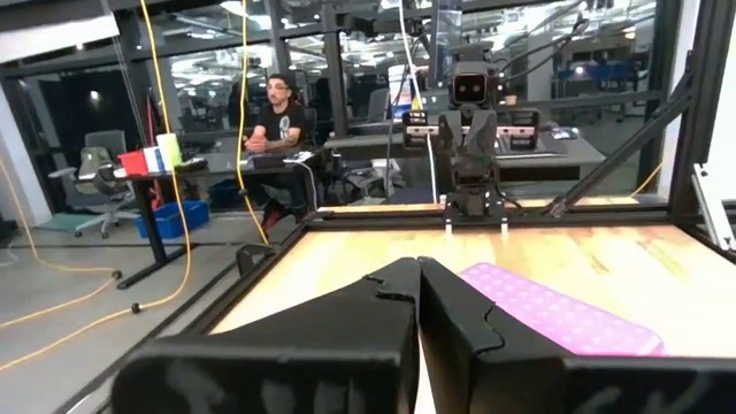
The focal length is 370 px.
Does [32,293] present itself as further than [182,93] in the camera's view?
No

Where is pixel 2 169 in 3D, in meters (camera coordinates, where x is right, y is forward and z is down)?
(-3.794, 3.796, -0.423)

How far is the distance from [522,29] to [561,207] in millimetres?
3215

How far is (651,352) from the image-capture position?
0.30 m

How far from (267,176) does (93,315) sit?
1.43 meters

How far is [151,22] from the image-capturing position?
3.74m

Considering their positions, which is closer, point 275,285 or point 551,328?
point 551,328

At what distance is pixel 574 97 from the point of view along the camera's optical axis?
11.245 ft

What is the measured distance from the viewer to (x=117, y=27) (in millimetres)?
3547

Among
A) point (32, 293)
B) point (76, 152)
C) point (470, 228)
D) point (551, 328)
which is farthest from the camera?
point (76, 152)

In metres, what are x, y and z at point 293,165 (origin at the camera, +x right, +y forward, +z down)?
(-0.425, 2.042, -0.250)

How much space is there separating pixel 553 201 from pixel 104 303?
2.84 metres

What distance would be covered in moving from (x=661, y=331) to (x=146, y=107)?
4.29 meters

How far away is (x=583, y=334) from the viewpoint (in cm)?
32.7

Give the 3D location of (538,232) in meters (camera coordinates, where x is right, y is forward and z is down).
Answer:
(0.317, 0.702, 0.042)

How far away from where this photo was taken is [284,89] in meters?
2.58

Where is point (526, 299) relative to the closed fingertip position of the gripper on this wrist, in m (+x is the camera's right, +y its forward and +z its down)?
(0.151, 0.276, 0.073)

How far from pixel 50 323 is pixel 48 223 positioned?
8.335 feet

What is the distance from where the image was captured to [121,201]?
13.572 feet

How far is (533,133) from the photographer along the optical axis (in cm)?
51.6

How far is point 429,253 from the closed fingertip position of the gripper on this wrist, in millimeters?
565

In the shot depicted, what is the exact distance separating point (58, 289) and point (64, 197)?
197.4cm

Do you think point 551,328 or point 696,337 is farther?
point 696,337

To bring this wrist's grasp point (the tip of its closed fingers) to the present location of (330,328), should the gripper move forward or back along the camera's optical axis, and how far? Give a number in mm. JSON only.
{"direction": "back", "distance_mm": 52}

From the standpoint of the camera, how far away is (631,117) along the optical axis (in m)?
3.33

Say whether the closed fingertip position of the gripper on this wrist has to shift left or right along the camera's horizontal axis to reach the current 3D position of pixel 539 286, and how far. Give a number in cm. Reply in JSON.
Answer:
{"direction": "right", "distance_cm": 17.3}

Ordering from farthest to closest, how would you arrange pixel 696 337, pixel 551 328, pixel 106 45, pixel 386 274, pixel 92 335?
pixel 106 45 > pixel 92 335 > pixel 696 337 > pixel 551 328 > pixel 386 274
